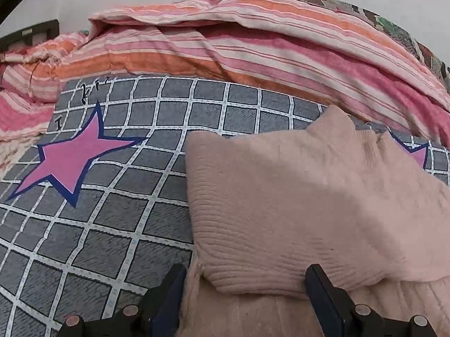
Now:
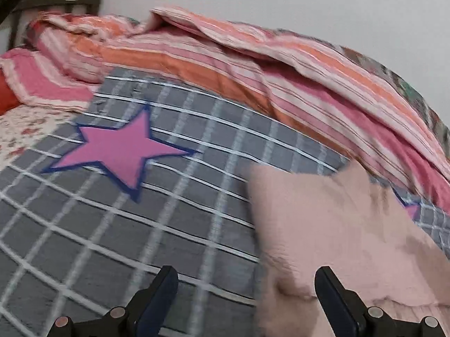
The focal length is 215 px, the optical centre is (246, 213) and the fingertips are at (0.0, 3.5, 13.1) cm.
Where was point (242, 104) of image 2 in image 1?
[192, 76]
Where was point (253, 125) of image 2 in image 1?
[202, 94]
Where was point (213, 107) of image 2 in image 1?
[159, 87]
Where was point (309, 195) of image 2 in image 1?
[273, 156]
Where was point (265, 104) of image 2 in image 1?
[217, 69]
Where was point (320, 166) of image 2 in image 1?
[292, 121]
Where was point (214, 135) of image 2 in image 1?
[164, 116]
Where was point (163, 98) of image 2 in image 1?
[110, 95]
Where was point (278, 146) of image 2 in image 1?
[235, 109]
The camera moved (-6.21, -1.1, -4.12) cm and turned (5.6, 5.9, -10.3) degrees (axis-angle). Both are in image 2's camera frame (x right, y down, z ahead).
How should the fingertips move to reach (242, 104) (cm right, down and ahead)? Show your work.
Same point in image 1: (192, 76)
Lens distortion: too large to triangulate
Estimated depth ≈ 29.6 cm
Right of the camera ≈ -0.6 cm
Down from the camera ≈ -16.5 cm
From the fingertips = (right, down, depth) − fingertips = (-0.6, -16.5, 29.6) − (0.0, 3.5, 13.1) = (-0.6, -20.0, 16.5) cm
Between the fingers? no
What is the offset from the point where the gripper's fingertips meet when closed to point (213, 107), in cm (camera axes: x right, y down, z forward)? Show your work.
Same point in image 1: (159, 87)
Lens distortion: too large to triangulate
Estimated depth ≈ 27.2 cm
Right of the camera ≈ -4.7 cm
Down from the camera ≈ -14.9 cm
From the fingertips = (right, down, depth) − fingertips = (-4.7, -14.9, 27.2) − (0.0, 3.5, 13.1) = (-4.7, -18.4, 14.1) cm
Between the fingers? no
